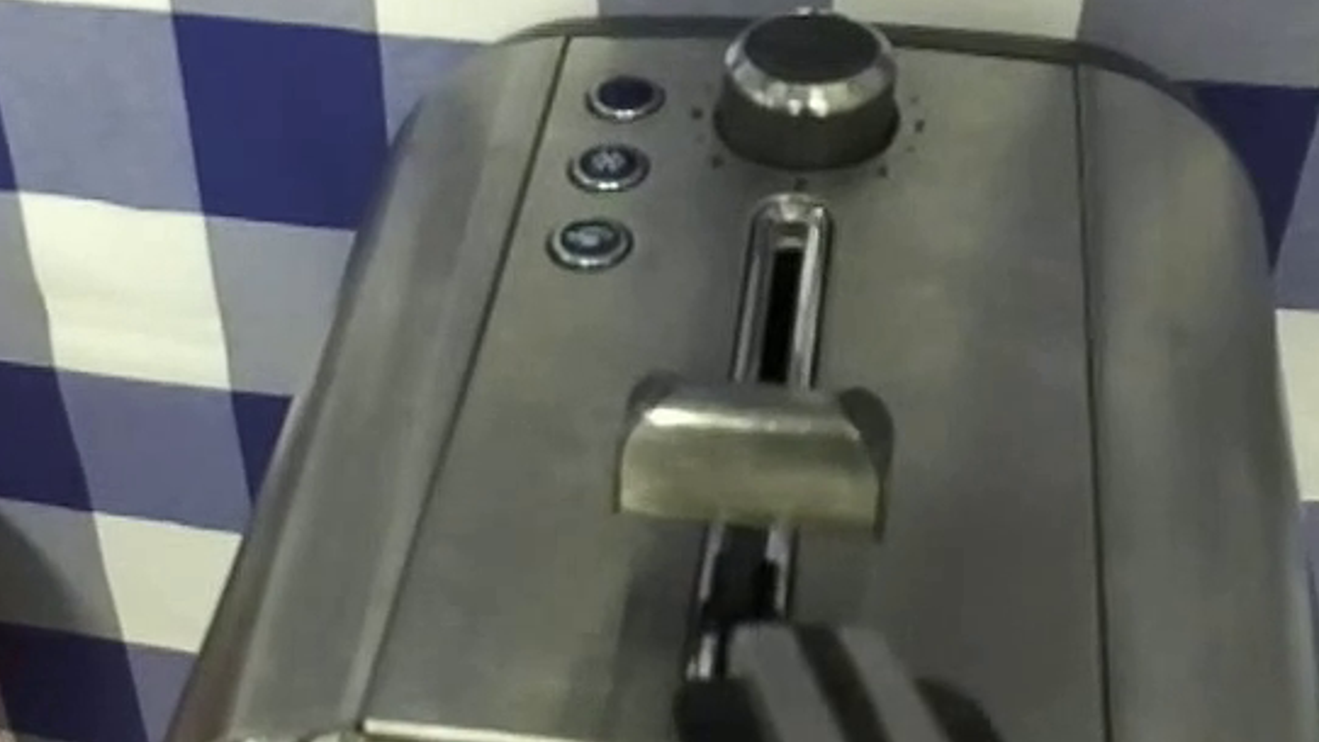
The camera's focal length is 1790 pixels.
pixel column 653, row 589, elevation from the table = 5.4 in.
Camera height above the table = 11.5 in.
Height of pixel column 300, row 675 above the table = 5.9 in.
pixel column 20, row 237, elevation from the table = 0.0 in.
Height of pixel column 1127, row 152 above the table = 1.6 in.
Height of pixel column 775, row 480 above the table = 5.4 in.
